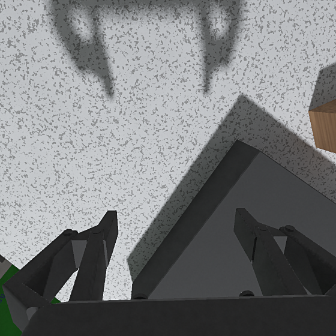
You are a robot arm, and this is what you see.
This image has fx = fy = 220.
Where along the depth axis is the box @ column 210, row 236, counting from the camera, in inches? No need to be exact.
Approximately 8 in.
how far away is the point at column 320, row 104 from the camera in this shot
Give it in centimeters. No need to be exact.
23 cm or so.
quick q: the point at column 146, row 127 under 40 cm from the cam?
yep
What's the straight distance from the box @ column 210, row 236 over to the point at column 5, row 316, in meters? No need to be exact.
0.38 m
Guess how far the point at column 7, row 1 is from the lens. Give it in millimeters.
Roughly 181 mm.
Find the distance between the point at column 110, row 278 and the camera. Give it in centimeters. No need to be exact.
Around 27 cm.
